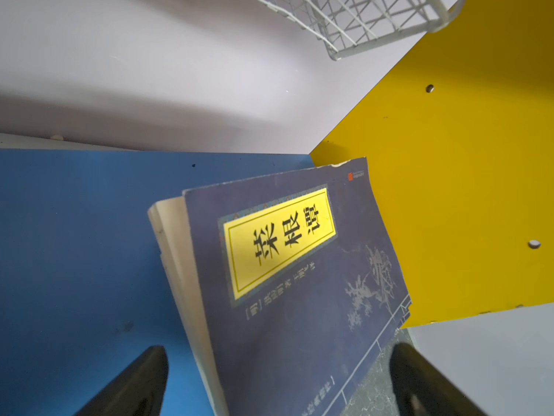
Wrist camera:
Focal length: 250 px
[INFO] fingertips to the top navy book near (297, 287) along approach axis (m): 0.036
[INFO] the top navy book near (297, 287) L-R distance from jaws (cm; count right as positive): 1.3
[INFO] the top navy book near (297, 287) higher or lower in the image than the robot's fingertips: higher
